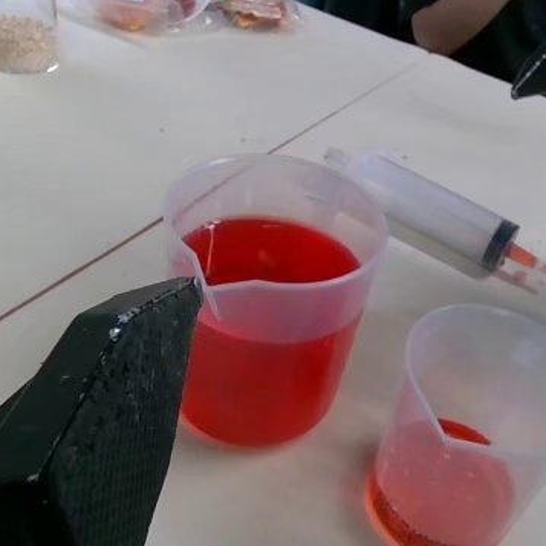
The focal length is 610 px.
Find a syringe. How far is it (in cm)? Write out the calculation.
Pixel: (439, 214)
Edges: (426, 239), (453, 191)
Apparent size = sqrt((453 - 426)**2 + (239 - 191)**2) = 55 px
Actual size ~ 4.1 cm
Distance = focal length * actual size / apparent size = 610 * 4.1 / 55 = 45.5 cm
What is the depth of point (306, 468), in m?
0.28
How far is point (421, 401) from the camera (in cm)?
21.8
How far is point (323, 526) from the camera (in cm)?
25.8
